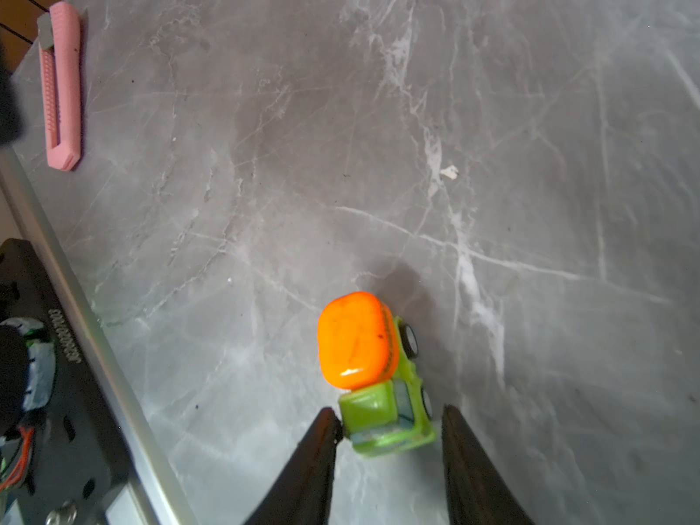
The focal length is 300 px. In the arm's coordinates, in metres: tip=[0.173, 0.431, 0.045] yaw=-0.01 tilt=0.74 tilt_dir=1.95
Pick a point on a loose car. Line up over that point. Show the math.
Loose car: pixel (369, 359)
Spot straight below the gripper: (384, 422)
Gap right in the picture ≈ -0.003 m
Gap up in the picture ≈ 0.019 m
Picture right, in the arm's axes = (cos(yaw), sin(yaw)) = (cos(-0.01), sin(-0.01)) = (1.000, -0.010)
Picture up, in the arm's axes = (-sin(yaw), cos(yaw)) = (0.010, 1.000)
Move = gap right * picture right + gap up * picture up = -0.003 * (1.000, -0.010) + 0.019 * (0.010, 1.000) = (-0.003, 0.019) m
Goal = tip + move = (0.173, 0.431) + (-0.003, 0.019) = (0.170, 0.450) m
Distance to move = sqrt((-0.003)^2 + 0.019^2) = 0.019 m
Lined up already (within 0.02 m)? 0.019 < 0.02, so yes
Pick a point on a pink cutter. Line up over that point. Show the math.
Pink cutter: pixel (60, 86)
Spot straight below the gripper: (384, 422)
Gap right in the picture ≈ -0.269 m
Gap up in the picture ≈ 0.196 m
Picture right, in the arm's axes = (cos(yaw), sin(yaw)) = (cos(-0.01), sin(-0.01)) = (1.000, -0.010)
Picture up, in the arm's axes = (-sin(yaw), cos(yaw)) = (0.010, 1.000)
Move = gap right * picture right + gap up * picture up = -0.269 * (1.000, -0.010) + 0.196 * (0.010, 1.000) = (-0.267, 0.199) m
Goal = tip + move = (0.173, 0.431) + (-0.267, 0.199) = (-0.094, 0.630) m
Distance to move = sqrt((-0.267)^2 + 0.199^2) = 0.333 m
Lined up already (within 0.02 m)? 0.333 >= 0.02, so no
